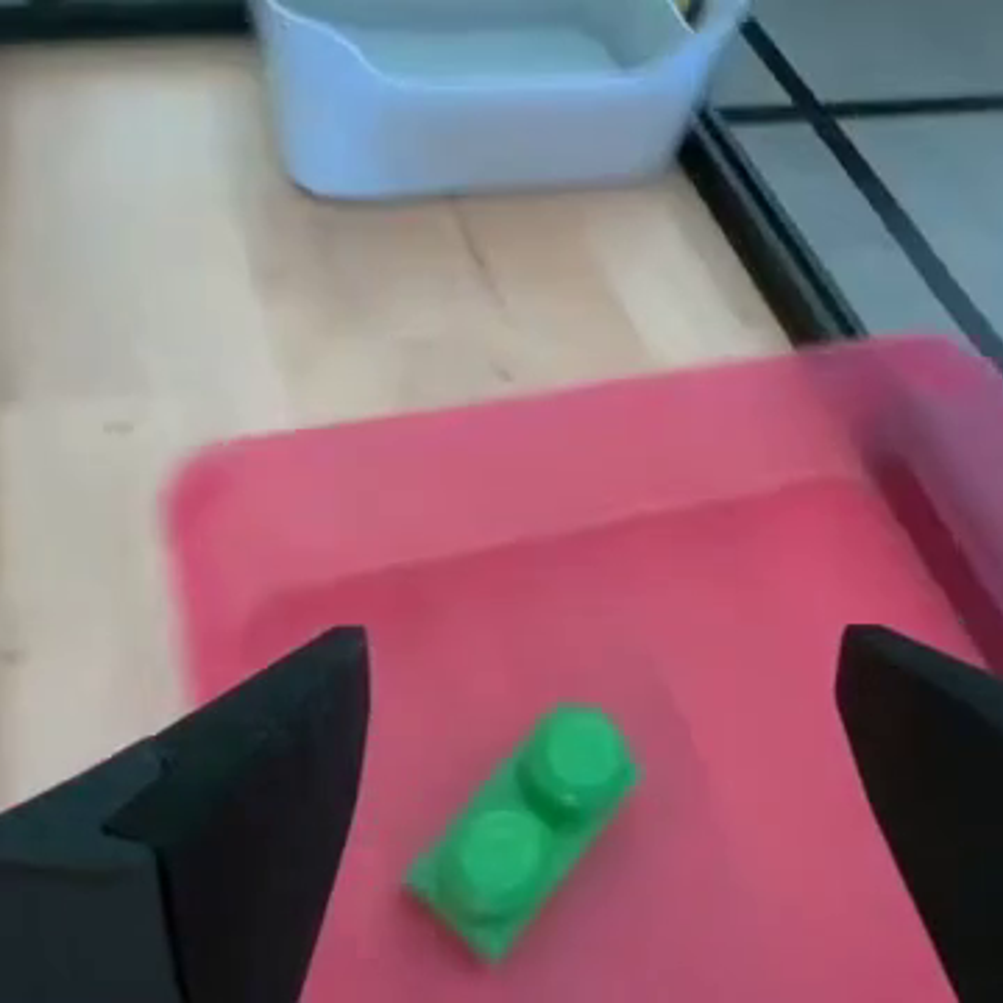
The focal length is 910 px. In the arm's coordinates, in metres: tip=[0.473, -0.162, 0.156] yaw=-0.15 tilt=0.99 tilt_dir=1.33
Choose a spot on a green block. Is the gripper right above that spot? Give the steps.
Green block: pixel (522, 834)
Where the gripper would land: (492, 885)
Gap right in the image ≈ 0.007 m
Gap up in the image ≈ 0.011 m
Image right, in the arm's axes = (cos(yaw), sin(yaw)) = (cos(-0.15), sin(-0.15)) = (0.989, -0.149)
Image up, in the arm's axes = (-sin(yaw), cos(yaw)) = (0.149, 0.989)
Move = gap right × image right + gap up × image up = 0.007 × (0.989, -0.149) + 0.011 × (0.149, 0.989) = (0.009, 0.010) m
New position = tip + move = (0.473, -0.162) + (0.009, 0.010) = (0.482, -0.152) m
Length of the move = √(0.009² + 0.010²) = 0.013 m
Lined up (within 0.02 m)? 0.013 < 0.02, so yes
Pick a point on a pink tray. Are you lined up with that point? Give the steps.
Pink tray: pixel (619, 544)
Where the gripper would land: (492, 885)
Gap right in the image ≈ 0.043 m
Gap up in the image ≈ 0.113 m
Image right, in the arm's axes = (cos(yaw), sin(yaw)) = (cos(-0.15), sin(-0.15)) = (0.989, -0.149)
Image up, in the arm's axes = (-sin(yaw), cos(yaw)) = (0.149, 0.989)
Move = gap right × image right + gap up × image up = 0.043 × (0.989, -0.149) + 0.113 × (0.149, 0.989) = (0.059, 0.105) m
New position = tip + move = (0.473, -0.162) + (0.059, 0.105) = (0.532, -0.057) m
Length of the move = √(0.059² + 0.105²) = 0.120 m
Lined up (within 0.02 m)? 0.120 ≥ 0.02, so no
